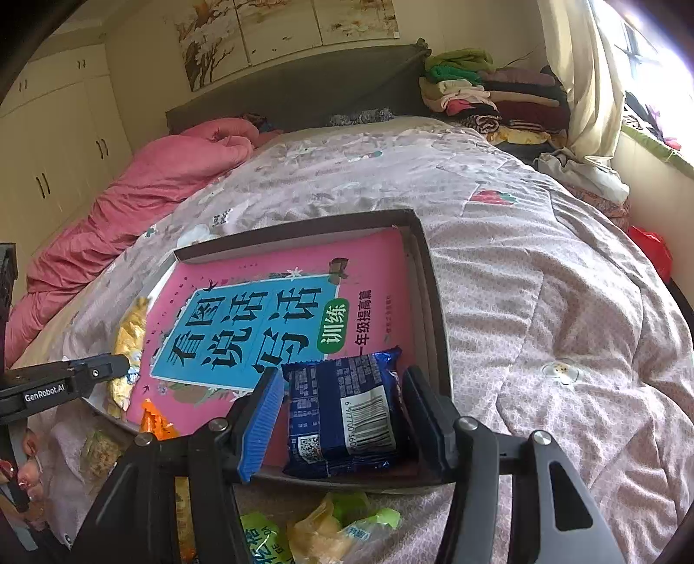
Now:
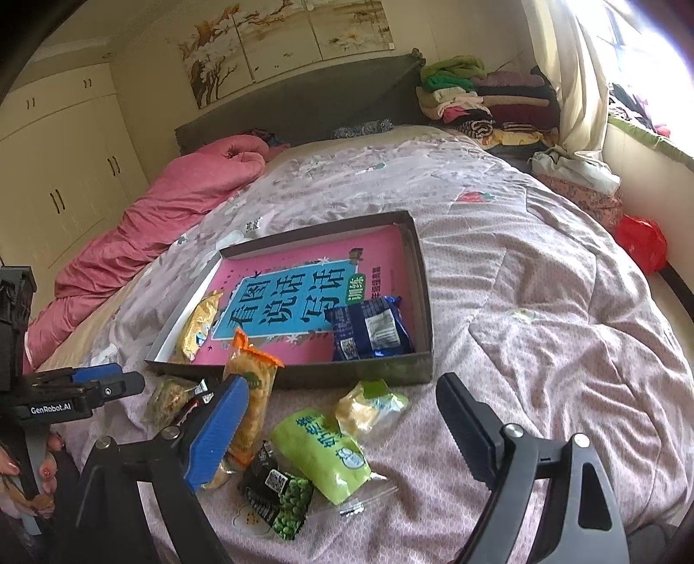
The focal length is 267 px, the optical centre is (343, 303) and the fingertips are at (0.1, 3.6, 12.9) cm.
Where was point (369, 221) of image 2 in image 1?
[360, 220]
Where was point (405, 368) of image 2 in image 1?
[397, 491]
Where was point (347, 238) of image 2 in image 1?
[330, 243]
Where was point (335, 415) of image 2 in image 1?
[290, 546]
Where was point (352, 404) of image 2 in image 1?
[313, 537]
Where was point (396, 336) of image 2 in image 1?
[390, 436]
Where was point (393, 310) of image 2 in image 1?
[387, 381]
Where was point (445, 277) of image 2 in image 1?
[465, 314]
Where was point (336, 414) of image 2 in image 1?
[291, 546]
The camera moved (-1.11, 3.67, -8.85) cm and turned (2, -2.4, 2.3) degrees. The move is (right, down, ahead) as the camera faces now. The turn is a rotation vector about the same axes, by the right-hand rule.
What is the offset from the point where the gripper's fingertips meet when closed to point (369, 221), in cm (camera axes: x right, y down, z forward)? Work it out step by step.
Match in image 1: (360, 220)
Lens distortion: small
Corrected for the turn = (360, 220) rotated by (-2, 2.4, -2.3) degrees = (368, 229)
Shift in y = 229 − 221 = 8 px, too small to triangulate
Depth by eye ≈ 34.0 cm
Right of the camera ≈ 3.4 cm
Down from the camera ≈ -10.9 cm
Offset = (right, down, depth) − fingertips = (3.4, -10.9, 34.0) − (0.1, 3.6, 12.9) = (3.3, -14.5, 21.1) cm
Would closing now pinch that exact spot? no
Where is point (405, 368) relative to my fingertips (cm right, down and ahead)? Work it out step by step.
Match in image 1: (397, 491)
Lens distortion: too large to triangulate
Depth by eye ≈ 17.5 cm
Right of the camera ≈ 4.2 cm
Down from the camera ≈ 4.5 cm
Offset = (right, down, depth) − fingertips = (4.2, 4.5, 17.5) − (0.1, 3.6, 12.9) = (4.1, 0.9, 4.6) cm
Would closing now pinch that exact spot? no
